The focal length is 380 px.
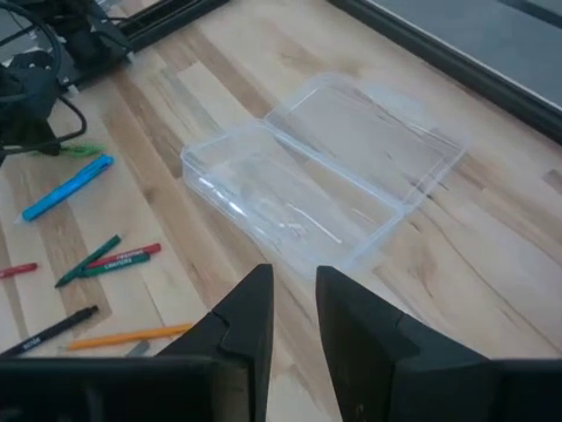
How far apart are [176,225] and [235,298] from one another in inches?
14.60

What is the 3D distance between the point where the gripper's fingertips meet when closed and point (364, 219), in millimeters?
308

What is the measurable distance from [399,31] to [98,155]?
0.449 metres

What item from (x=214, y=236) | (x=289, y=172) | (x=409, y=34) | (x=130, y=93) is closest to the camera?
(x=214, y=236)

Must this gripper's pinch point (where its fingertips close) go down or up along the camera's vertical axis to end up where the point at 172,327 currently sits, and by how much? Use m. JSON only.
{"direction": "down", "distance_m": 0.096}

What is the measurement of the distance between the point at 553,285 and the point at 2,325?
55.3 cm

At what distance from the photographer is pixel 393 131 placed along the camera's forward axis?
461mm

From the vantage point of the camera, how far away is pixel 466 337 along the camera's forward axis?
0.335m

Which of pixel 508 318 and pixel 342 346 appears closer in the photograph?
pixel 342 346

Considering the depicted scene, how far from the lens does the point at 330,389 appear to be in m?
0.327

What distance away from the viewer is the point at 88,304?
1.305 ft

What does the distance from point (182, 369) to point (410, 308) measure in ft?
1.153

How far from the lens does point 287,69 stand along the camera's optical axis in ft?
1.788

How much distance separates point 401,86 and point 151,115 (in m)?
0.342

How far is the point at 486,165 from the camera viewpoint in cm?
42.0

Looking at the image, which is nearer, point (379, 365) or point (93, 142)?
point (379, 365)

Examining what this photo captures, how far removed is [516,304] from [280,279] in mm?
212

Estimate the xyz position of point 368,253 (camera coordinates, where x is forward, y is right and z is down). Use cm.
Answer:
(38.6, 8.7, 4.3)

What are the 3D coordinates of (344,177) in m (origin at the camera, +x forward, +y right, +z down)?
(0.436, 0.072, -0.038)

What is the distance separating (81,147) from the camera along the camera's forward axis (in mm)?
523

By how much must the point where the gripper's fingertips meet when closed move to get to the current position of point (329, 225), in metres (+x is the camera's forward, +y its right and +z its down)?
(0.298, 0.047, -0.004)

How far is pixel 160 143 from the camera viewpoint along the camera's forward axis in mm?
505

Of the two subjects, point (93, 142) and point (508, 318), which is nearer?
point (508, 318)

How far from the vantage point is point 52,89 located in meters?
0.435

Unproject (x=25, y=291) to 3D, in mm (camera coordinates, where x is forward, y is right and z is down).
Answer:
(416, -293, 92)

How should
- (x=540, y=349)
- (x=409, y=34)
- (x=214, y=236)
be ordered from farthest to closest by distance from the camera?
(x=409, y=34) > (x=214, y=236) > (x=540, y=349)

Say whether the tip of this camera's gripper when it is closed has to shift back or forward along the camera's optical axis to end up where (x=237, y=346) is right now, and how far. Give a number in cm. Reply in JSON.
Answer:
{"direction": "back", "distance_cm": 4.8}
